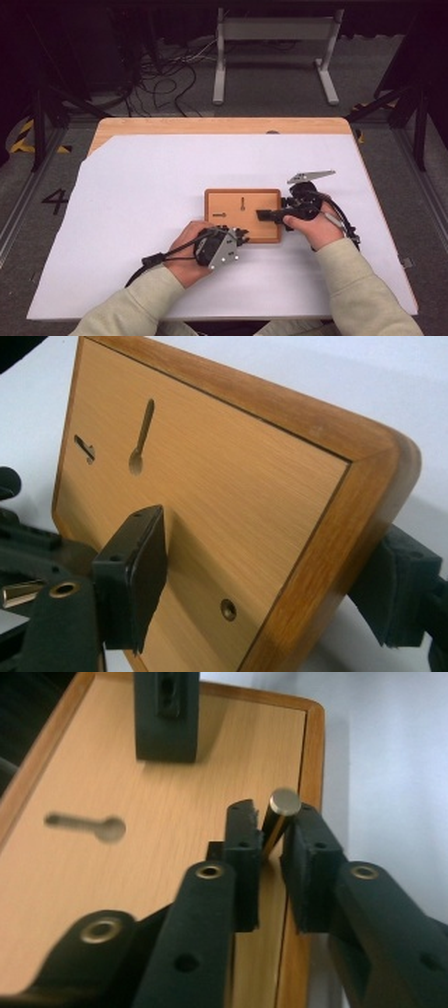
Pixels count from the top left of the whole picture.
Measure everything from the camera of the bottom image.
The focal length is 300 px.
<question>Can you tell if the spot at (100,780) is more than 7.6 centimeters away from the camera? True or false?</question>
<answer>true</answer>
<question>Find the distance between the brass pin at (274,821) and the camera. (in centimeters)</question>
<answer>8.8</answer>
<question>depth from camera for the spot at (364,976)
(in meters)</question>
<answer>0.059</answer>
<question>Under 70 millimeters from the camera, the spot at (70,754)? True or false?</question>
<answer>false</answer>
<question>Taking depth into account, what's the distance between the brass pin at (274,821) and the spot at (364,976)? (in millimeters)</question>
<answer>46</answer>
